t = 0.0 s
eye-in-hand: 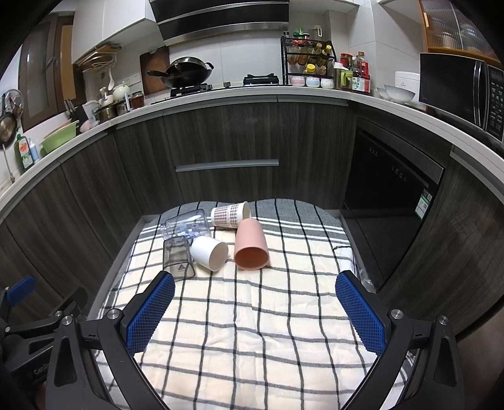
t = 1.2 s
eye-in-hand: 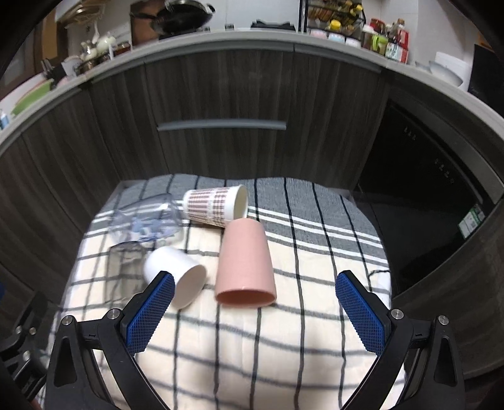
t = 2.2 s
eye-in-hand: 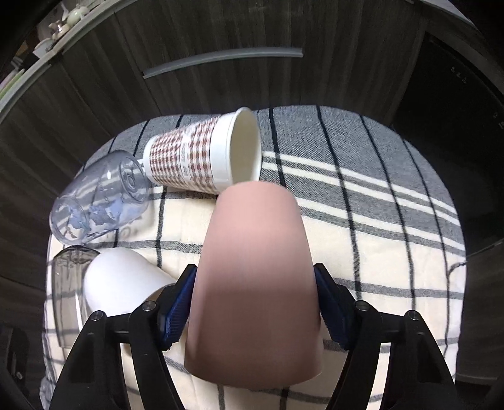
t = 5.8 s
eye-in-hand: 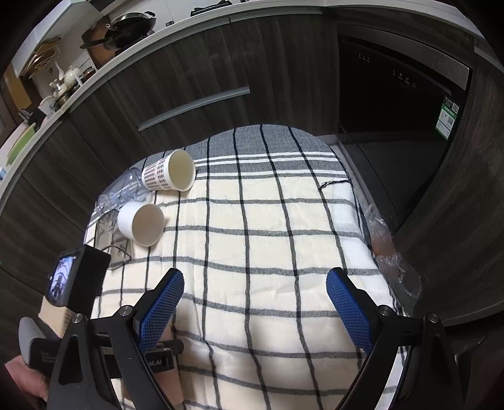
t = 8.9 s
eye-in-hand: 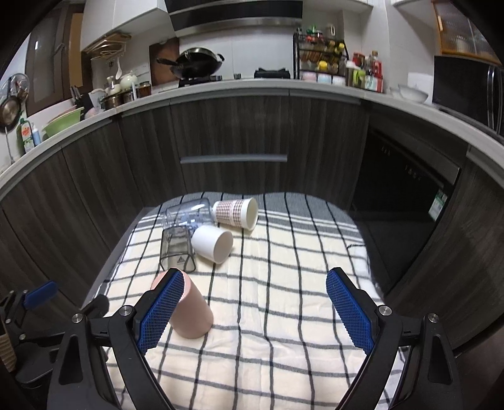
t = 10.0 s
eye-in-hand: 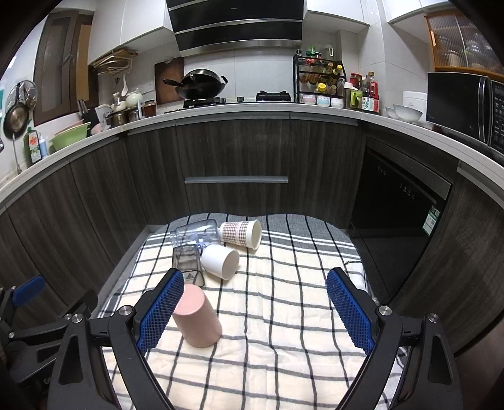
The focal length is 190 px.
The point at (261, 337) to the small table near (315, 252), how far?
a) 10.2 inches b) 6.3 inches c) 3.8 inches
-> a
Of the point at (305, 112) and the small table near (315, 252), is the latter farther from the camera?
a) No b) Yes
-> a
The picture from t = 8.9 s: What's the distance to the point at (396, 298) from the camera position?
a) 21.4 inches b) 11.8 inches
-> a
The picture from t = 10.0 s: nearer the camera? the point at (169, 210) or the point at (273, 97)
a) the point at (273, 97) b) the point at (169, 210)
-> a
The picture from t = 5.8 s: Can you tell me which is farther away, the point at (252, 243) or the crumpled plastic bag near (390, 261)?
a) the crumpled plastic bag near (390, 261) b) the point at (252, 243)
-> a
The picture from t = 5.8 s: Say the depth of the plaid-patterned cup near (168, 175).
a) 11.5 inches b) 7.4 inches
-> a
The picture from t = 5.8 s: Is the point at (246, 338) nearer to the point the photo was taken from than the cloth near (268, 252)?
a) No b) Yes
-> b
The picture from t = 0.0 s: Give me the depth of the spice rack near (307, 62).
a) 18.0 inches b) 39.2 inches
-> b
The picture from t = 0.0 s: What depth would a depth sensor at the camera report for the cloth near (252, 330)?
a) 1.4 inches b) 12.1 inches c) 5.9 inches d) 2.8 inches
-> b
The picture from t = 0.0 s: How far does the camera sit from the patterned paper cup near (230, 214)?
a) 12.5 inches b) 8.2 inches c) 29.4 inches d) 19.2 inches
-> d
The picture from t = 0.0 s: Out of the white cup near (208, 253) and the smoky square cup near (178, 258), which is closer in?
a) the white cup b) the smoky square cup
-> a
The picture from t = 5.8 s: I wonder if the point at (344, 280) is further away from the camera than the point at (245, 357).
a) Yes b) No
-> b
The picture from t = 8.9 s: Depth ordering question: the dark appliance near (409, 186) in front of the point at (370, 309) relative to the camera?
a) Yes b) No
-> b
